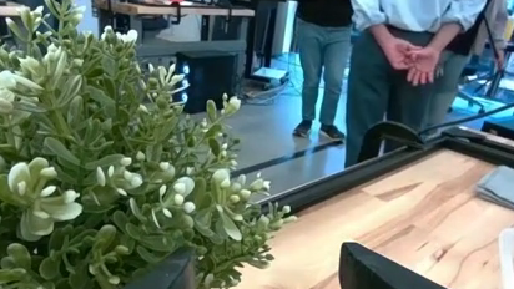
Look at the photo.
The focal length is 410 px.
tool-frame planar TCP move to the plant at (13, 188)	Left 0.06 m, up 0.03 m
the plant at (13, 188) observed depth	0.09 m
